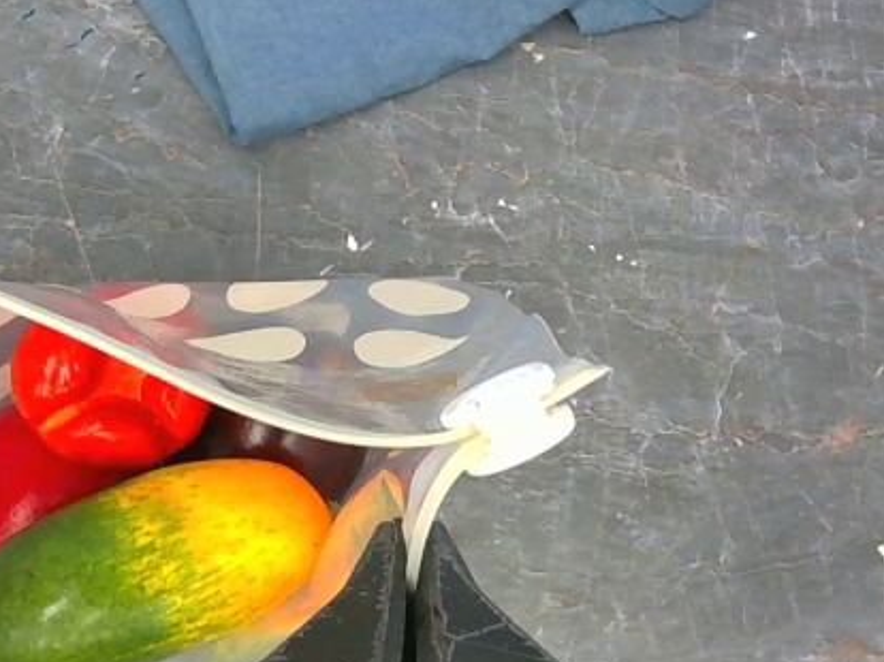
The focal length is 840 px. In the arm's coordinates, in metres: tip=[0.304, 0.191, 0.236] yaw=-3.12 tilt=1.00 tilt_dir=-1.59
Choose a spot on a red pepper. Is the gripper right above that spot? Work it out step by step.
Red pepper: pixel (103, 413)
Where the gripper would land: (386, 532)
Offset right in the image ≈ -0.090 m
Offset up in the image ≈ 0.037 m
Image right, in the arm's axes = (cos(yaw), sin(yaw)) = (cos(-3.12), sin(-3.12)) = (-1.000, -0.022)
Image up, in the arm's axes = (-sin(yaw), cos(yaw)) = (0.022, -1.000)
Move = offset right × image right + offset up × image up = -0.090 × (-1.000, -0.022) + 0.037 × (0.022, -1.000) = (0.091, -0.035) m
Target = tip + move = (0.304, 0.191) + (0.091, -0.035) = (0.395, 0.156) m
Distance to move = √(0.091² + (-0.035)²) = 0.097 m
Lined up (within 0.02 m)? 0.097 ≥ 0.02, so no
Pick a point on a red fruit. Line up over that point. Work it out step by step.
Red fruit: pixel (7, 479)
Where the gripper would land: (386, 532)
Offset right in the image ≈ -0.123 m
Offset up in the image ≈ 0.017 m
Image right, in the arm's axes = (cos(yaw), sin(yaw)) = (cos(-3.12), sin(-3.12)) = (-1.000, -0.022)
Image up, in the arm's axes = (-sin(yaw), cos(yaw)) = (0.022, -1.000)
Move = offset right × image right + offset up × image up = -0.123 × (-1.000, -0.022) + 0.017 × (0.022, -1.000) = (0.123, -0.014) m
Target = tip + move = (0.304, 0.191) + (0.123, -0.014) = (0.427, 0.177) m
Distance to move = √(0.123² + (-0.014)²) = 0.124 m
Lined up before moving (within 0.02 m)? 0.124 ≥ 0.02, so no
